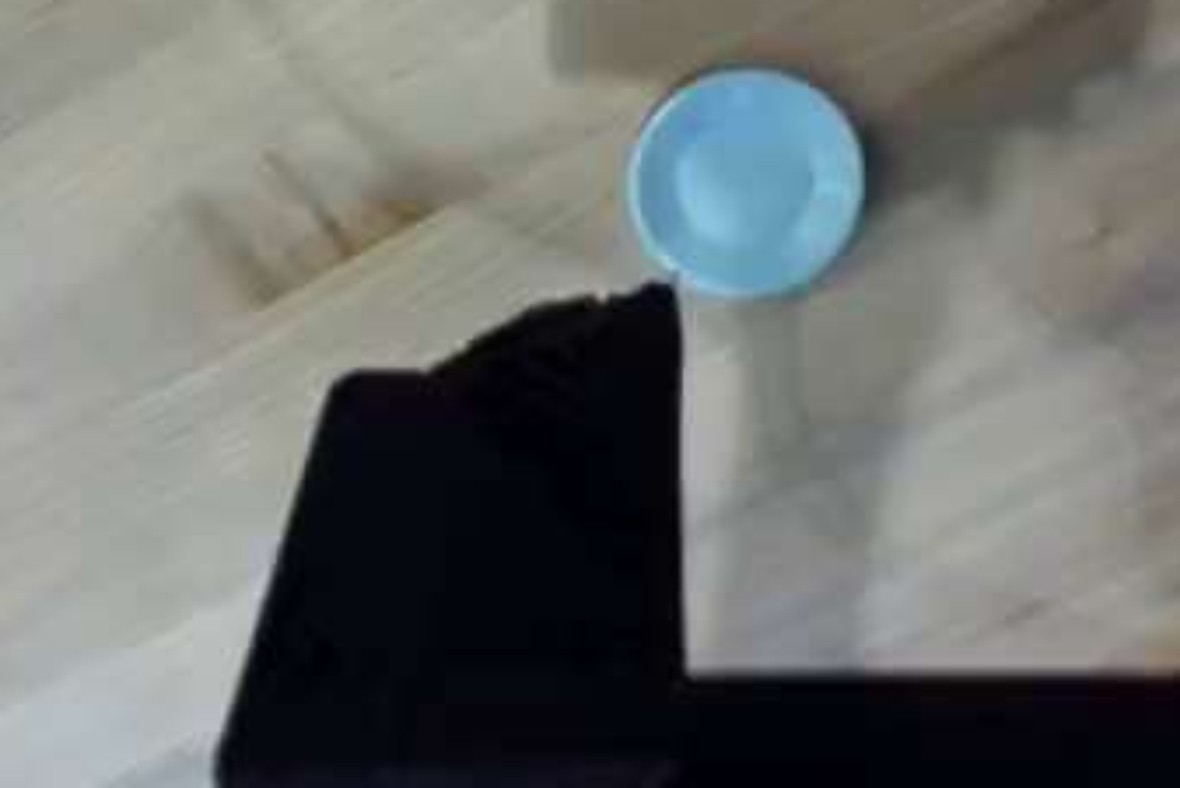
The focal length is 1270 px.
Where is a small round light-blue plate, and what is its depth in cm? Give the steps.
Position in the image: (747, 176)
Endpoints: (628, 183), (863, 183)
Size in the image = 863 - 628 = 235 px
Physical size: about 7.9 cm
Depth = focal length * physical size / size in the image = 1270 * 7.9 / 235 = 42.7 cm
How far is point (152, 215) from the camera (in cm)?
43.3
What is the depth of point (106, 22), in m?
0.412
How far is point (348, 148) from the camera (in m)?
0.428
